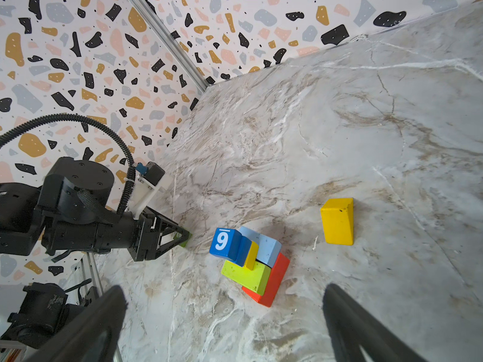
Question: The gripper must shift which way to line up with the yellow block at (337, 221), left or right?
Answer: right

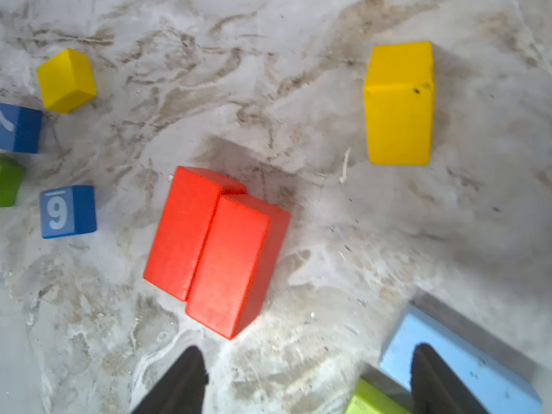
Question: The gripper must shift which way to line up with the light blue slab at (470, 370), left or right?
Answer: right

